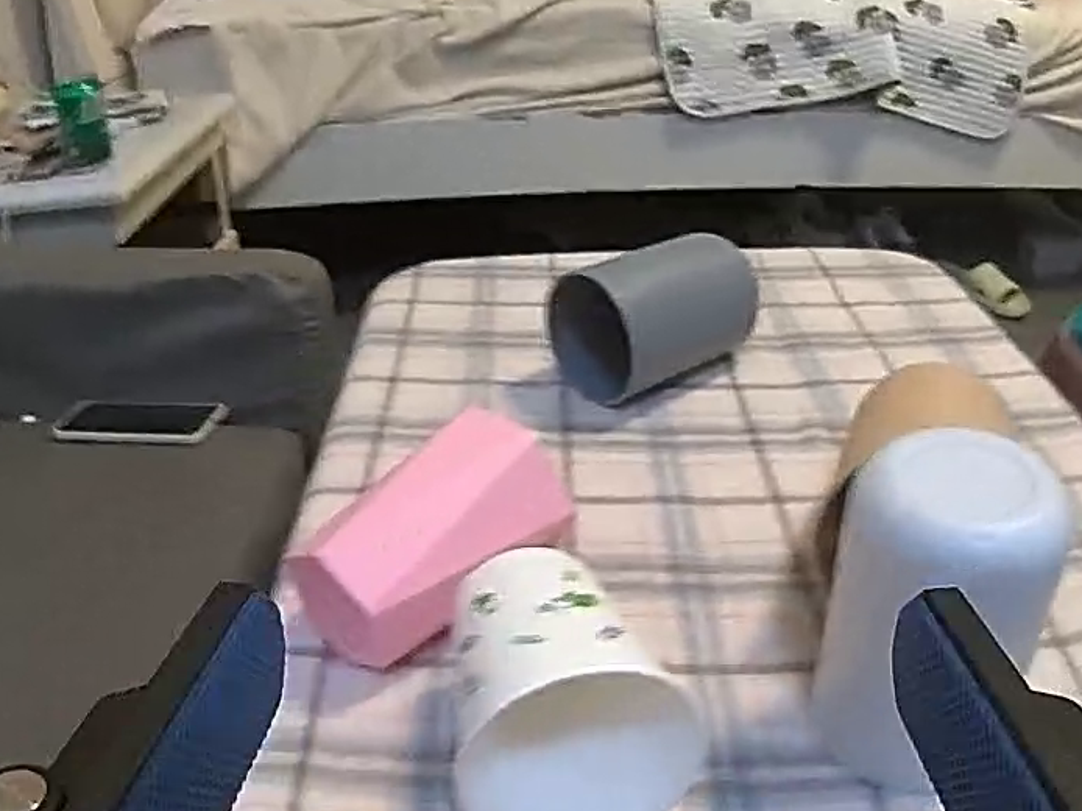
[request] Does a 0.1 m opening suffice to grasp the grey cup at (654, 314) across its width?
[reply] yes
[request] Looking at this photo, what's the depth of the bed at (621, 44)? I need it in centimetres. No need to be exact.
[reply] 153 cm
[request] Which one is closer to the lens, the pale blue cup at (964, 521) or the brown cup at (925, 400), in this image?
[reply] the pale blue cup
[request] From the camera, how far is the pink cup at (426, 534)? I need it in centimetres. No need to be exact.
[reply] 33 cm
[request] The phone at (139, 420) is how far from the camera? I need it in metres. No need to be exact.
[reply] 0.85 m
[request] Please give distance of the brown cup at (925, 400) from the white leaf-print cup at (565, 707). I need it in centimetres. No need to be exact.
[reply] 19 cm
